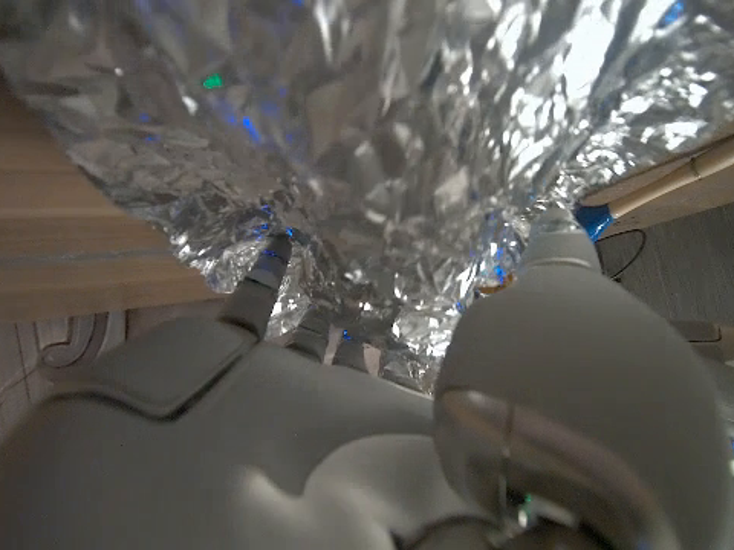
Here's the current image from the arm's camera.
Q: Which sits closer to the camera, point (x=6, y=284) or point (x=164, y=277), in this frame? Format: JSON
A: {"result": "point (x=6, y=284)"}
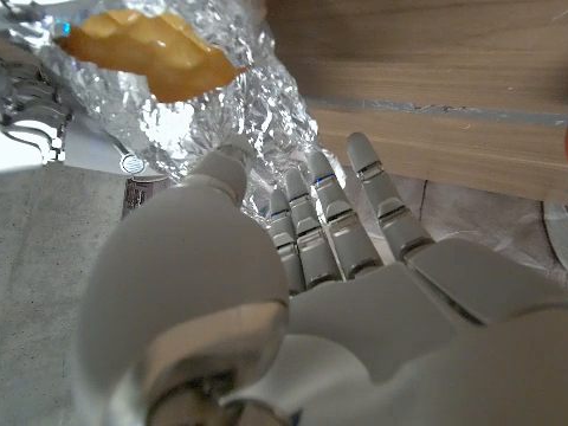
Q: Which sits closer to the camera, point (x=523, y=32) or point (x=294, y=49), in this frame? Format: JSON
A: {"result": "point (x=523, y=32)"}
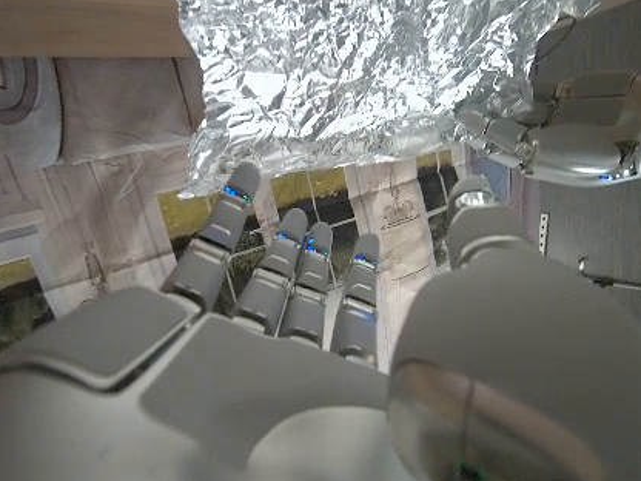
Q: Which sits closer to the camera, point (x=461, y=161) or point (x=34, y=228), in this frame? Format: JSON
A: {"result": "point (x=34, y=228)"}
